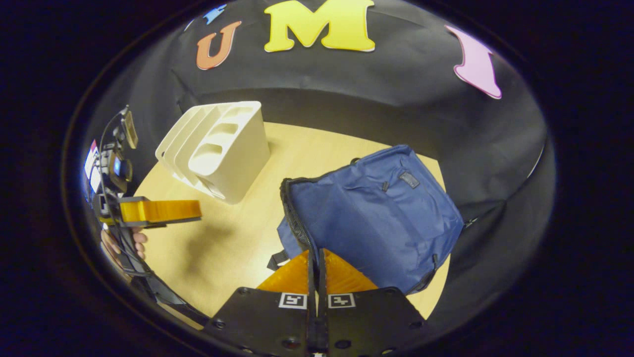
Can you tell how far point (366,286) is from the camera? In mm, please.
81
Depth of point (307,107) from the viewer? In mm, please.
479
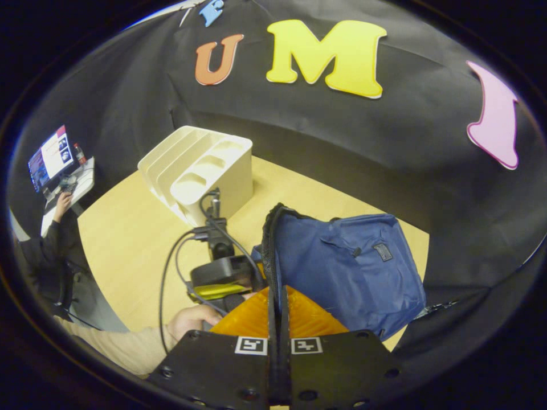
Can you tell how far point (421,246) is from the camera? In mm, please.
392
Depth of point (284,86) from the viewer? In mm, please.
470
